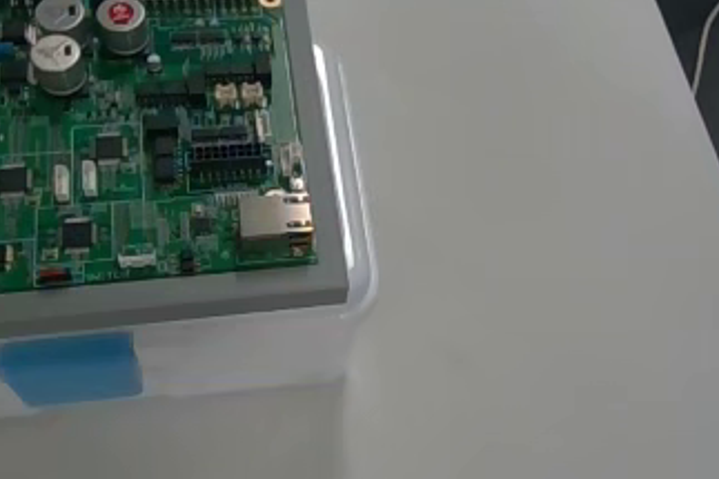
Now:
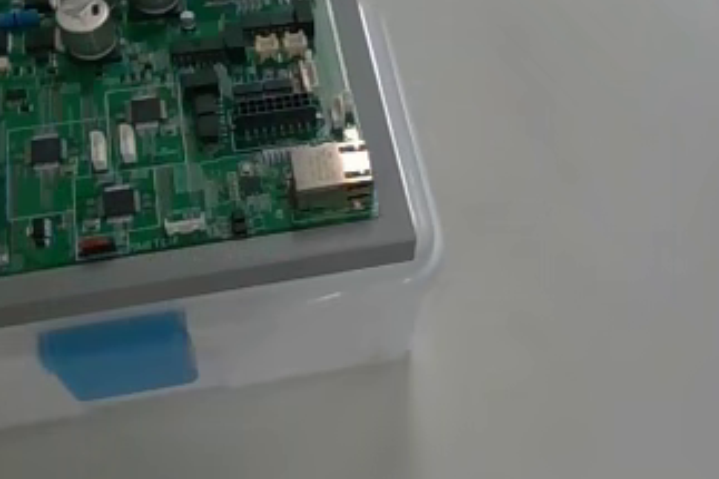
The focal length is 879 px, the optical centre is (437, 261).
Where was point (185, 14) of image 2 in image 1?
[152, 57]
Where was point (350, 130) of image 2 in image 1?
[296, 179]
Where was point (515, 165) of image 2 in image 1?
[461, 202]
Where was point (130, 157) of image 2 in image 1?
[90, 191]
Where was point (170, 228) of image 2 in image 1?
[123, 261]
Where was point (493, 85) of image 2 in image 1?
[446, 123]
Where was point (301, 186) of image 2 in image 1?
[246, 231]
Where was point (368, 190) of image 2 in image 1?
[307, 239]
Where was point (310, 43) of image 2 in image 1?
[266, 93]
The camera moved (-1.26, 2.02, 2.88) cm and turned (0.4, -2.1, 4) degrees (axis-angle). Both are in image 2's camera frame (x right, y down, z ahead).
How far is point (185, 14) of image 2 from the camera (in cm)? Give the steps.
Match in image 1: (152, 57)
Lens distortion: small
Without the rotation = (152, 57) rotated by (-0.4, 2.1, -4) degrees = (174, 85)
Parallax in y = 85 - 14 = 71 px
Pixels from centre = 85 - 261 = -176 px
Depth = (focal length * move down - pixels from centre * move ahead) / parallax = (879 * 2.02 - (-176) * 2.88) / 71 = (1775.58 - (-506.88)) / 71 = 2282.46 / 71 = 32.1 cm
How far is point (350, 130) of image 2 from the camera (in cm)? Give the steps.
Match in image 1: (296, 179)
Lens distortion: small
Without the rotation = (296, 179) rotated by (-0.4, 2.1, -4) degrees = (324, 194)
Parallax in y = 194 - 130 = 64 px
Pixels from centre = 194 - 261 = -67 px
Depth = (focal length * move down - pixels from centre * move ahead) / parallax = (879 * 2.02 - (-67) * 2.88) / 64 = (1775.58 - (-192.96)) / 64 = 1968.54 / 64 = 30.8 cm
